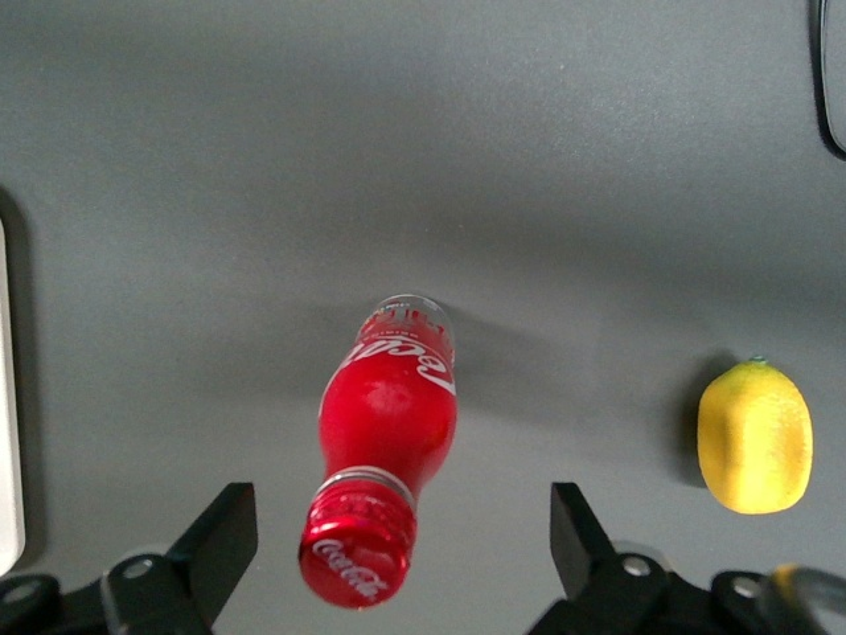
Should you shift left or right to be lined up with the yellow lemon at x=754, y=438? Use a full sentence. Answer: The yellow lemon at x=754, y=438 is positioned to the gripper's right.
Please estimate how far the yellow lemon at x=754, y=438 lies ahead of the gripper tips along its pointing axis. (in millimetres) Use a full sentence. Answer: Projected onto the approach axis, the distance from the fingertips to the yellow lemon at x=754, y=438 comes to 99 millimetres.
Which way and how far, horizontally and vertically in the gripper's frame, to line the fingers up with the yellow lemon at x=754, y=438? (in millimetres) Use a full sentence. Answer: The in-plane displacement from the gripper axis to the yellow lemon at x=754, y=438 amounts to 173 millimetres right and 20 millimetres down.
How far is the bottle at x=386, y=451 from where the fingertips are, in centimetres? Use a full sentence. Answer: The separation between the fingertips and the bottle at x=386, y=451 measures 1.5 centimetres.
